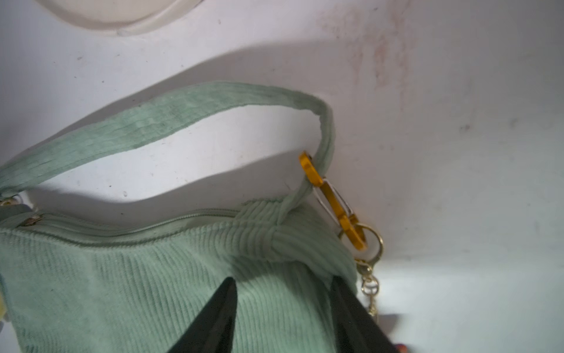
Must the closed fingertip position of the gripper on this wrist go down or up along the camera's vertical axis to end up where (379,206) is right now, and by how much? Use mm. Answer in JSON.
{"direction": "up", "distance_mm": 35}

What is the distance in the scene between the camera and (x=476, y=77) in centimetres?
8.3

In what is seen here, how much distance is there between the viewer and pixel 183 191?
0.419 feet

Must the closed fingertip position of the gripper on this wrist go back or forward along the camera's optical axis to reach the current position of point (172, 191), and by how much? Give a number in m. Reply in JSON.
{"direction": "forward", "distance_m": 0.034}

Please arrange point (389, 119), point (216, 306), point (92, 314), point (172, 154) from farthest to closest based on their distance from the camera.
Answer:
point (92, 314), point (172, 154), point (389, 119), point (216, 306)

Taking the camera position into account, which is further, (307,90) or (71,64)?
(71,64)

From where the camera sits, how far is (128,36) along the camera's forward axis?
0.118 metres

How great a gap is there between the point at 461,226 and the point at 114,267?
20.1cm

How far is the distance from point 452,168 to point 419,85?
3.8 centimetres

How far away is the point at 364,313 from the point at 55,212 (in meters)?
0.232

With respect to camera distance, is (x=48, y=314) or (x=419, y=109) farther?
(x=48, y=314)

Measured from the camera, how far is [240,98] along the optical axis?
107mm

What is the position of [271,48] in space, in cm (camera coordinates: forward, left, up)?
(10.0, 0.6, 6.0)

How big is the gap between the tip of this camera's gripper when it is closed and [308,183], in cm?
4.9

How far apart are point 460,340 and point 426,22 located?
0.478ft

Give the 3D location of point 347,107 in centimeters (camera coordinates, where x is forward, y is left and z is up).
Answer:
(9.7, -3.2, 3.0)

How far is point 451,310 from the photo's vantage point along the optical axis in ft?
0.334

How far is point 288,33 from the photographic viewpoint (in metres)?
0.097

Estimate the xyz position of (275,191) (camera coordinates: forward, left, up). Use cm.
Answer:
(11.4, 0.4, -0.9)

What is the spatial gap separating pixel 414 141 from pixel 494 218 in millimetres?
48

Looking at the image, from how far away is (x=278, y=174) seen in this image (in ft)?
0.366

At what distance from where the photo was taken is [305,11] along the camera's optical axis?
0.309 ft

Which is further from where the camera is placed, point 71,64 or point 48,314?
point 48,314

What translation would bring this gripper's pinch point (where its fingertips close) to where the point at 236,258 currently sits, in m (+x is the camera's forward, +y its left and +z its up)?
(0.009, 0.025, 0.010)

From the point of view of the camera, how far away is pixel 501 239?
9.1 centimetres

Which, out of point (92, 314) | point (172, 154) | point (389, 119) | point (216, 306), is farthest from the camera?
point (92, 314)

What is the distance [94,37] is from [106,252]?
0.421ft
